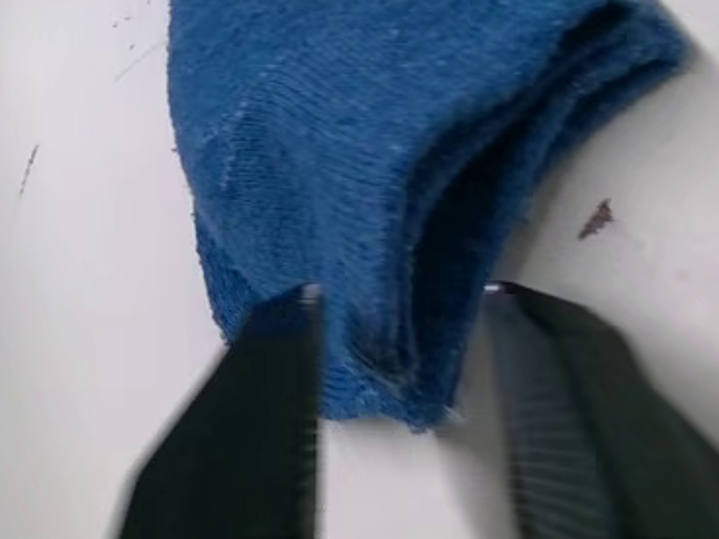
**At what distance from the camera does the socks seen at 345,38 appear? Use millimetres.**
Roughly 116 millimetres.

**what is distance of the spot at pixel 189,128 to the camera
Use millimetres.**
Roughly 132 millimetres.

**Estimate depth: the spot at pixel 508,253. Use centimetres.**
Roughly 11.9 centimetres.

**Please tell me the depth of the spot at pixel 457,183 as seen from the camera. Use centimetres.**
Roughly 10.5 centimetres.

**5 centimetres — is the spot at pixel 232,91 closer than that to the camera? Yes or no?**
No.

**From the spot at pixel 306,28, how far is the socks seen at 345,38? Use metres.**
Roughly 0.009 metres.

